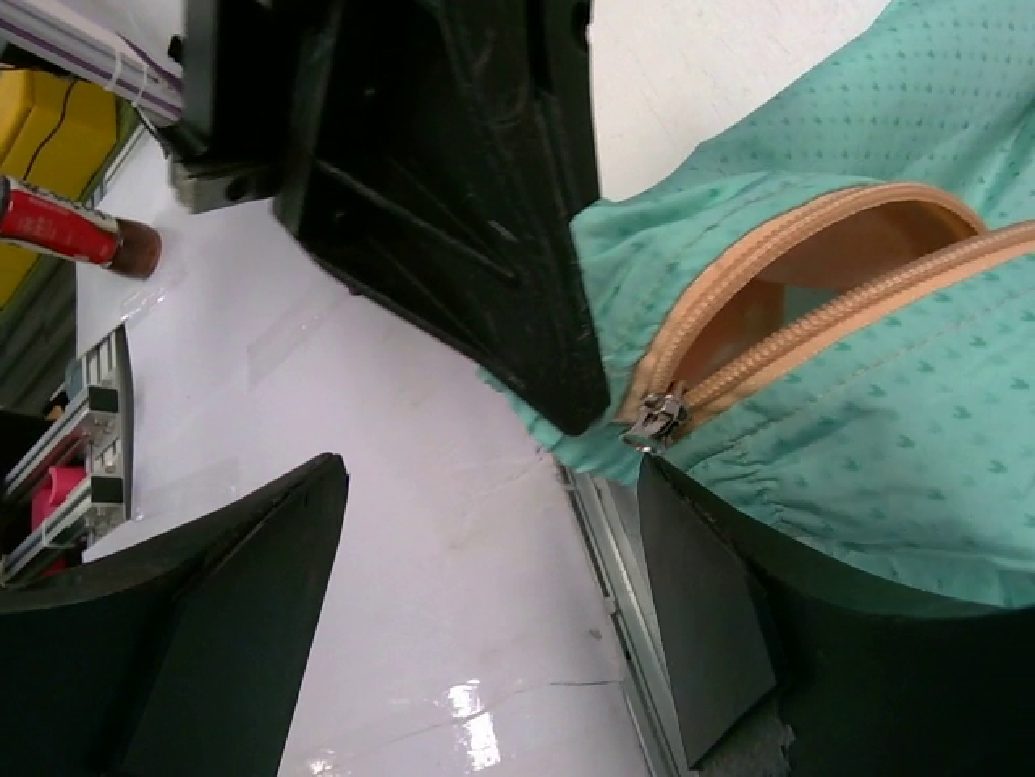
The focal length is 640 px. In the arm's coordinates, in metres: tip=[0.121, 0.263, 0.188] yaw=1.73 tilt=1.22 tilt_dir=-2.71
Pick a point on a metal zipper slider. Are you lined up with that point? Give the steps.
Metal zipper slider: pixel (655, 418)
Spot straight below the gripper: (730, 511)
Error right in the image ~ 0.041 m (measured parallel to the ground, though from here the point appears left of the landing spot)
Error up in the image ~ 0.009 m
Image right, in the arm's axes = (cos(yaw), sin(yaw)) = (cos(1.73), sin(1.73)) = (-0.159, 0.987)
Image up, in the arm's axes = (-sin(yaw), cos(yaw)) = (-0.987, -0.159)
Move = error right * image right + error up * image up = 0.041 * (-0.159, 0.987) + 0.009 * (-0.987, -0.159) = (-0.015, 0.039) m
Goal = tip + move = (0.121, 0.263) + (-0.015, 0.039) = (0.106, 0.302) m
Length of the move = sqrt((-0.015)**2 + 0.039**2) = 0.042 m
Lined up (within 0.02 m)? 0.042 >= 0.02, so no
